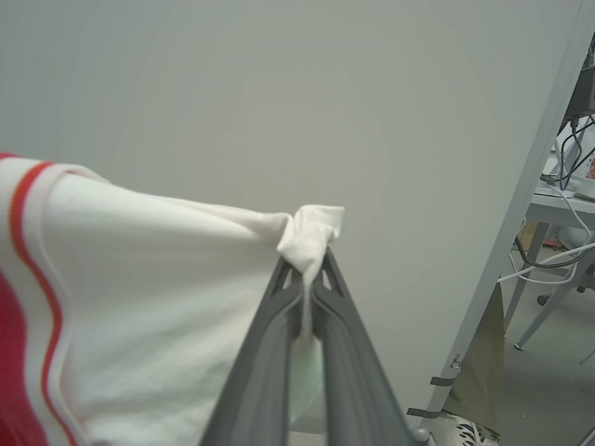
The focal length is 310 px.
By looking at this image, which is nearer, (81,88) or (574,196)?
(81,88)

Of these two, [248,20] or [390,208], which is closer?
[248,20]

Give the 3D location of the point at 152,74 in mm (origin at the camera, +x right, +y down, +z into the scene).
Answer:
(-204, -210, 423)

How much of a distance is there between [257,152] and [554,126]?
427mm

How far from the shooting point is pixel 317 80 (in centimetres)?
42.3

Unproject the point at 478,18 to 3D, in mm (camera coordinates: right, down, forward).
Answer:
(237, -268, 385)

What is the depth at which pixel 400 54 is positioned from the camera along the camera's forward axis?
408 mm

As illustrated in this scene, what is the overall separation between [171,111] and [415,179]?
0.38 meters

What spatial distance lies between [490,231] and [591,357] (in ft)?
5.33

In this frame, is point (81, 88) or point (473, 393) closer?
point (81, 88)

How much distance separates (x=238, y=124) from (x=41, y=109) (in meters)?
0.30

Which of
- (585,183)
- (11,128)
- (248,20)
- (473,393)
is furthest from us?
(473,393)

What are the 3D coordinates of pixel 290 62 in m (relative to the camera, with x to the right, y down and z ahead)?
(-0.009, -0.220, 0.416)

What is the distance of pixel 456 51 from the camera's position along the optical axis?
402 millimetres

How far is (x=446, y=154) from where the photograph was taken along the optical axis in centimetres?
45.2

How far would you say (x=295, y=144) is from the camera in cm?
45.5

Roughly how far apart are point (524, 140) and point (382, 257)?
0.892ft

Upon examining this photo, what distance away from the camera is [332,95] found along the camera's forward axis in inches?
16.91

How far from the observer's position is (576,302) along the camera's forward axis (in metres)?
1.97

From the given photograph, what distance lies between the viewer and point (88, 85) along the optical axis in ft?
1.41

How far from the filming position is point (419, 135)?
44.4 cm

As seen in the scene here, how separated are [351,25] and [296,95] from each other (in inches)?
4.46

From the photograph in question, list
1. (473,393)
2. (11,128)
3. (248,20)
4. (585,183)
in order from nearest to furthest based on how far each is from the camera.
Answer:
(248,20)
(11,128)
(585,183)
(473,393)
